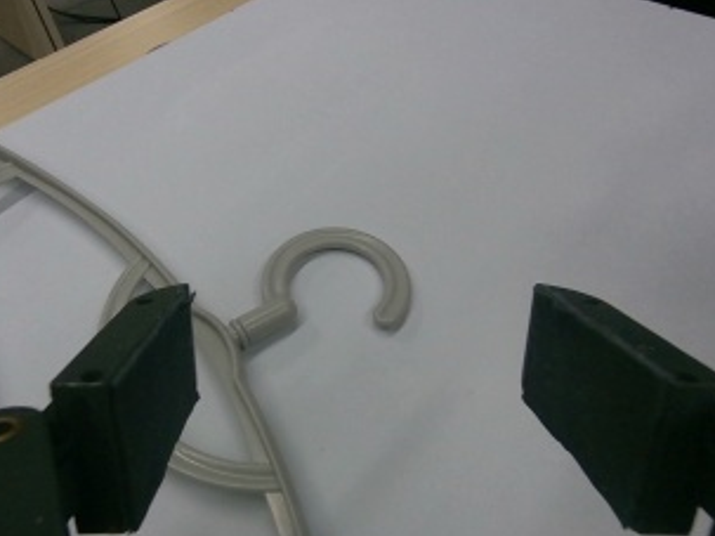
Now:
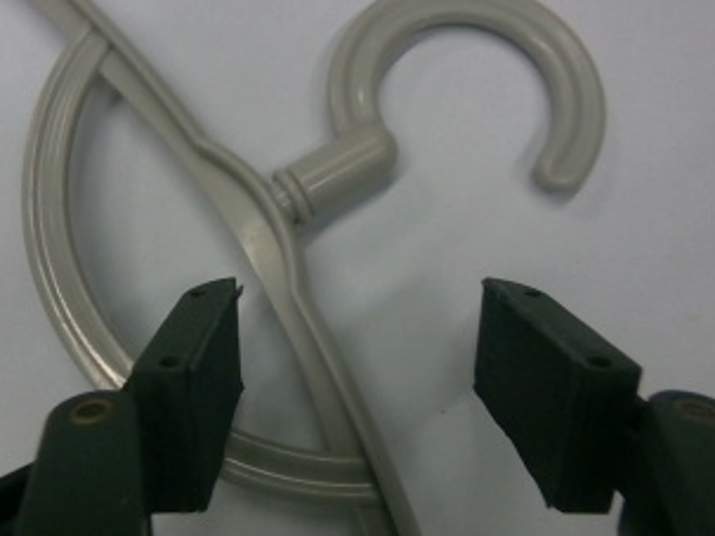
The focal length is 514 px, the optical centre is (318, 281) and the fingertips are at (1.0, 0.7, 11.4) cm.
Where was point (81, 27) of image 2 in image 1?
[137, 256]
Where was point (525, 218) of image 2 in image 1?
[371, 343]
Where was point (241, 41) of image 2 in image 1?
[219, 260]
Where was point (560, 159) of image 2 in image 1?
[386, 307]
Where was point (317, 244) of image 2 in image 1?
[252, 361]
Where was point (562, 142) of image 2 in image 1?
[387, 299]
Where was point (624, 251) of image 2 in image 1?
[428, 358]
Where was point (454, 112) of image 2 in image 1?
[331, 291]
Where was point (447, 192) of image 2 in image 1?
[327, 331]
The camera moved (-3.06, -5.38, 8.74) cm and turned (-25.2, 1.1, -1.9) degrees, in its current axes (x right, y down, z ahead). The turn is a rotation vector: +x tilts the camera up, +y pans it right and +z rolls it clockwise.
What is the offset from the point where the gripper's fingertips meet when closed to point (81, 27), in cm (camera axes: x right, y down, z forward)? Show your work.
Match in image 1: (137, 256)
Lens distortion: small, but the parallax is too slight for a reliable depth
Depth ≈ 12.3 cm
Right of the camera = (x − centre x) × depth ÷ focal length = (81 − 318) × 12.3 ÷ 514 = -5.7 cm
Down from the camera = (y − centre y) × depth ÷ focal length = (27 − 281) × 12.3 ÷ 514 = -6.1 cm
Offset = (right, down, depth) − fingertips = (-5.7, -6.1, 12.3) − (1.0, 0.7, 11.4) = (-6.7, -6.8, 0.9) cm
Would the fingertips close on that exact spot? no
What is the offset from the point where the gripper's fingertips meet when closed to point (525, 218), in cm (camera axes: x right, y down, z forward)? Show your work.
Match in image 1: (371, 343)
Lens distortion: small
Corrected for the turn = (371, 343) rotated by (25.2, -1.1, 1.9) degrees = (365, 113)
Disparity in x = 365 − 525 = -160 px
Pixels from centre = 365 − 318 = 47 px
Depth = (focal length × move right − pixels from centre × move ahead) ÷ disparity = (514 × (-3.06) − 47 × 8.74) ÷ (-160) = (-1572.84 − 410.78) ÷ (-160) = -1983.62 ÷ (-160) = 12.4 cm
Right of the camera = (x − centre x) × depth ÷ focal length = (525 − 318) × 12.4 ÷ 514 = 5.0 cm
Down from the camera = (y − centre y) × depth ÷ focal length = (218 − 281) × 12.4 ÷ 514 = -1.5 cm
Offset = (right, down, depth) − fingertips = (5.0, -1.5, 12.4) − (1.0, 0.7, 11.4) = (4.0, -2.2, 1.0) cm
Would the fingertips close on that exact spot? no
